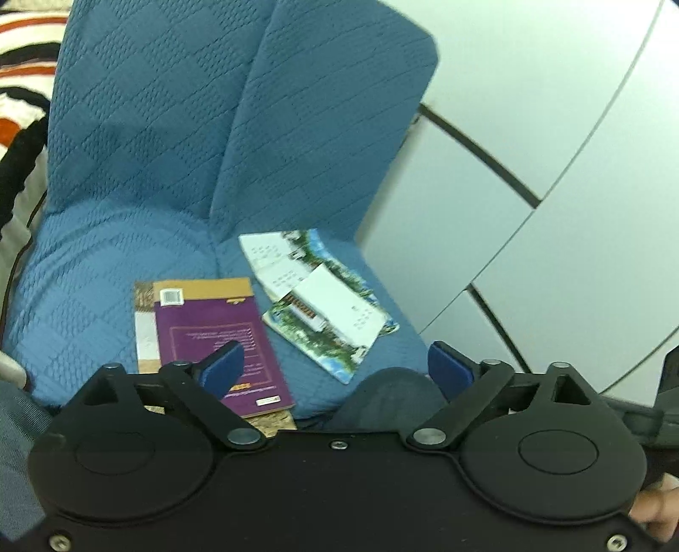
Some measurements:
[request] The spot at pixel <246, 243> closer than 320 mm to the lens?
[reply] no
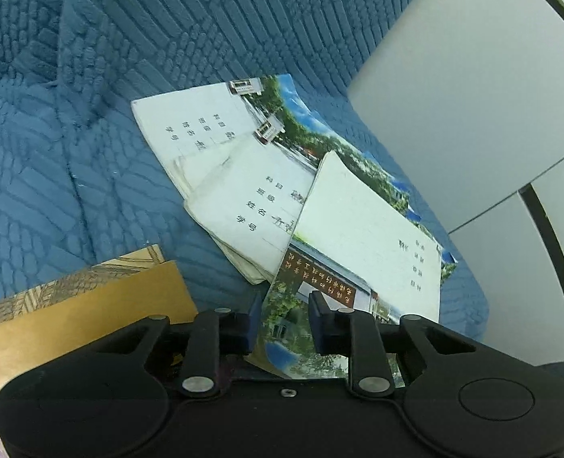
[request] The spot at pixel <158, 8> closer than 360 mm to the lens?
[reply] yes
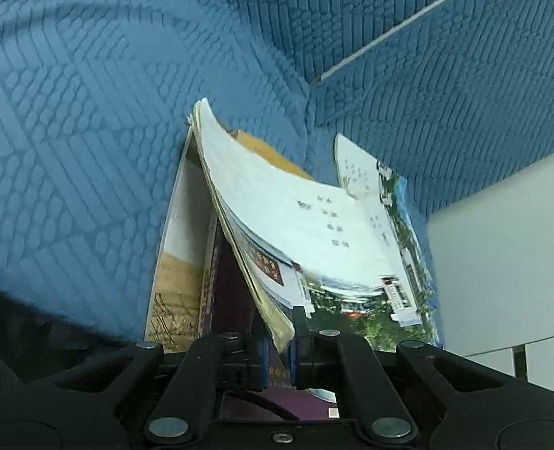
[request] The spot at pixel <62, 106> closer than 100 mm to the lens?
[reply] no
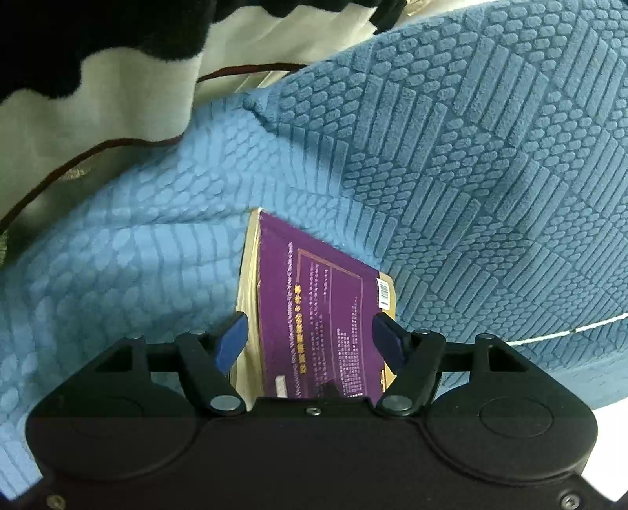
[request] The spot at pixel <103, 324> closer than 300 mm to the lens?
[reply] yes
